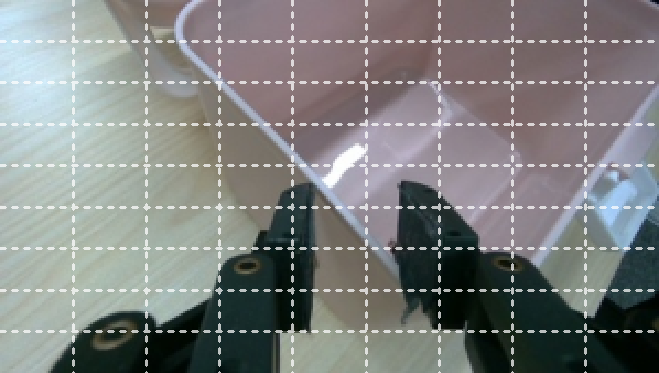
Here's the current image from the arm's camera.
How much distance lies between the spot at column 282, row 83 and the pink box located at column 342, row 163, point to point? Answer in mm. 73 mm.
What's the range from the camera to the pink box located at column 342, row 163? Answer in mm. 248 mm.
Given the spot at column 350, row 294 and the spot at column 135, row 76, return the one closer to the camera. The spot at column 350, row 294.
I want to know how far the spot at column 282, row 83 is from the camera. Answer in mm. 210 mm.
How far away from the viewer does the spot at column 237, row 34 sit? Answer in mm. 165 mm.
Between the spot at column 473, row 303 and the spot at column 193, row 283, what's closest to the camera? The spot at column 473, row 303.
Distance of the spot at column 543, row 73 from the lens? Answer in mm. 228 mm.
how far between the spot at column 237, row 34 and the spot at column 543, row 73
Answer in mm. 202 mm.
